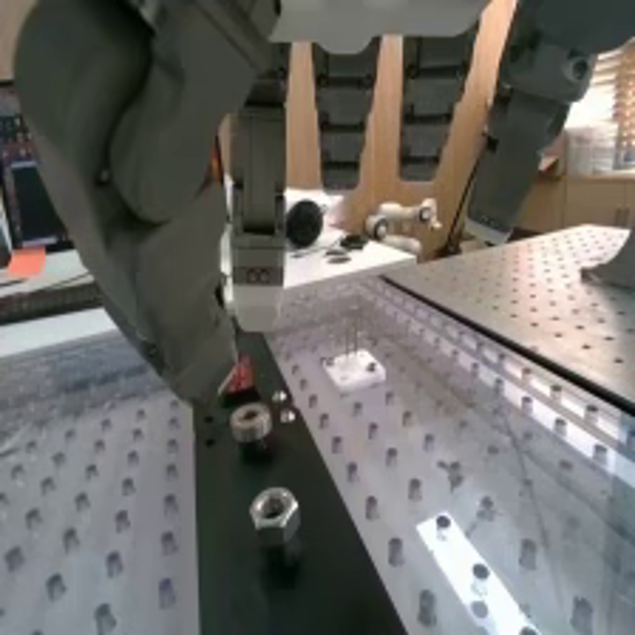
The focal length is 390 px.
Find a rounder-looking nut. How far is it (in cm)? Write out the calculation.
Location: (273, 511)
Opposite edges: (253, 517), (299, 517)
Apparent size = 299 - 253 = 46 px
True size: about 1.9 cm
Depth = focal length * true size / apparent size = 390 * 1.9 / 46 = 16.1 cm
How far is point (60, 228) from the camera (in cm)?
98.6
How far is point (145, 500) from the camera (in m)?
0.216
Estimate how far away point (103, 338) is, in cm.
45.5
